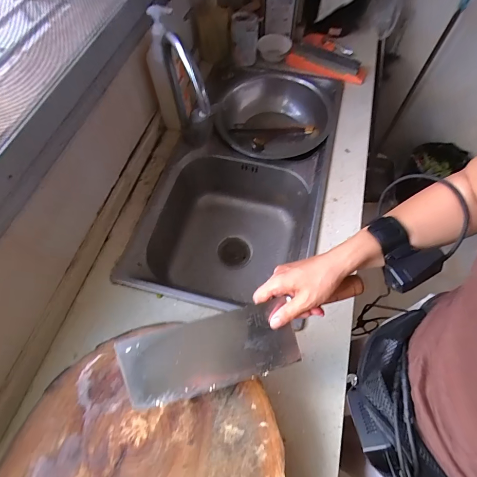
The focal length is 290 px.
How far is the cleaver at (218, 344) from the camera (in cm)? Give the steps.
Opposite edges: (122, 377), (294, 331)
Physical span ≈ 24.4 cm
Span in pixels = √((294 − 122)² + (377 − 331)²) = 178 px
Distance from the camera = focal length × physical span / span in pixels = 290 × 24.4 / 178 = 39.8 cm
